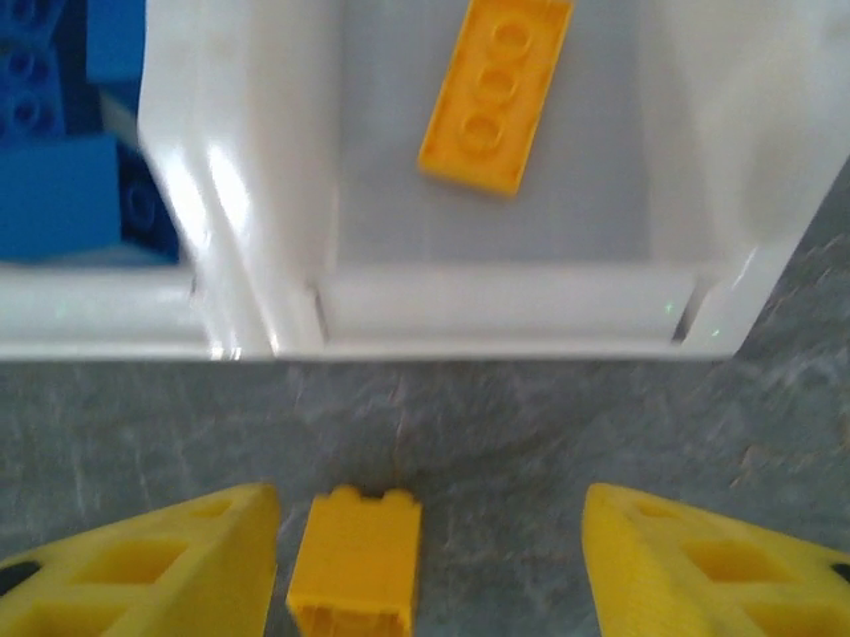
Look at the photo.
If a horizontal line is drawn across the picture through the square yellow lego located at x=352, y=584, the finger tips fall above it.
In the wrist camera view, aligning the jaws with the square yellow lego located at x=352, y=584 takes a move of 2.0cm left and 4.8cm down.
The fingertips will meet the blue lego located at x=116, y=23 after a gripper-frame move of 9.0cm left, 8.3cm up and 10.0cm forward.
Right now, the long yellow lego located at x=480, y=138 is 11.2cm from the gripper tips.
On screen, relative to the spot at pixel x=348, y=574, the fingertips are higher.
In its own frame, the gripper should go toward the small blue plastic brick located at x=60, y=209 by 10.2cm left and 3.7cm up.
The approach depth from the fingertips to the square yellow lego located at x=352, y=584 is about 2.0cm.
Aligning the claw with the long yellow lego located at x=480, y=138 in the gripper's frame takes 1.5cm right and 5.1cm up.
